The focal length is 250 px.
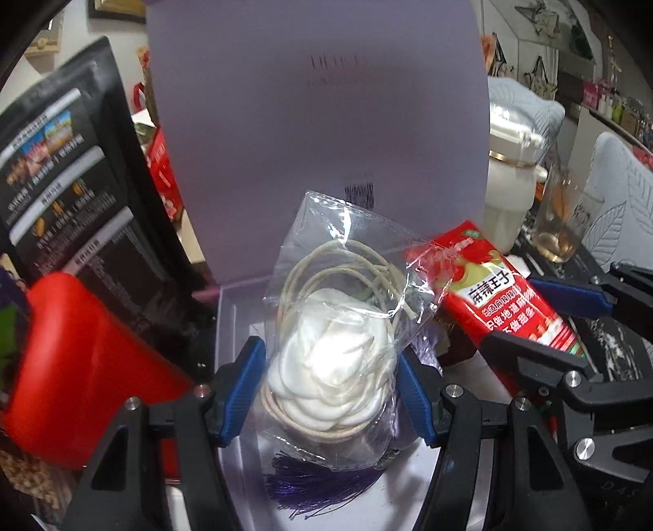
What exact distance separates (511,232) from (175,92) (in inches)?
11.89

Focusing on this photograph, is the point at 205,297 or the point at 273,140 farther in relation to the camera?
the point at 205,297

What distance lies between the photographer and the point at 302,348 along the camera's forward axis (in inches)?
3.67

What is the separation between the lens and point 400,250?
11.1cm

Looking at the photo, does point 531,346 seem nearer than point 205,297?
Yes

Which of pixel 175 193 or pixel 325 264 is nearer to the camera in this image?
pixel 325 264

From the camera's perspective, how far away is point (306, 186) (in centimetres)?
14.5

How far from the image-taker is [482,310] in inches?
4.03

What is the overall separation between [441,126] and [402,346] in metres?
0.139

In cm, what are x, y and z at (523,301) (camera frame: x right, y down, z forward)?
(10.2, 1.3, 9.9)

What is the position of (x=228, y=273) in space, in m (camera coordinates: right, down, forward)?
(-0.069, -0.002, 0.170)

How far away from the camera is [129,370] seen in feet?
0.285

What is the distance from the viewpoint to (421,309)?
0.353 feet

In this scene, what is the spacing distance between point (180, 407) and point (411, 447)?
0.150 metres

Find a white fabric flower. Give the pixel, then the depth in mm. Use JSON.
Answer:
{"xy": [335, 360], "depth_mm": 90}

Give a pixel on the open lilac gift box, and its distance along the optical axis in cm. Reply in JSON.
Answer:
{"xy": [229, 326], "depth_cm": 16.7}

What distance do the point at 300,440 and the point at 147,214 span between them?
170 millimetres

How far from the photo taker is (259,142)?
12.4 cm

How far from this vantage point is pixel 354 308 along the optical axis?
105mm

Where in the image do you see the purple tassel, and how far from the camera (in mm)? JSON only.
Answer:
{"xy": [309, 478], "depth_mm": 123}
